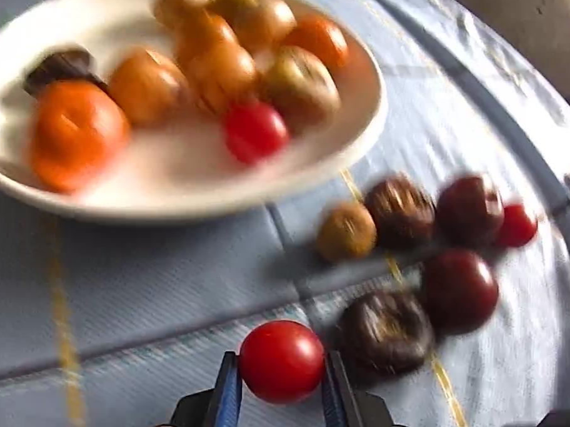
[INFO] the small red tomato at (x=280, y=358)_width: 2.6 cm
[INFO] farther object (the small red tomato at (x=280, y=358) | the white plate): The white plate
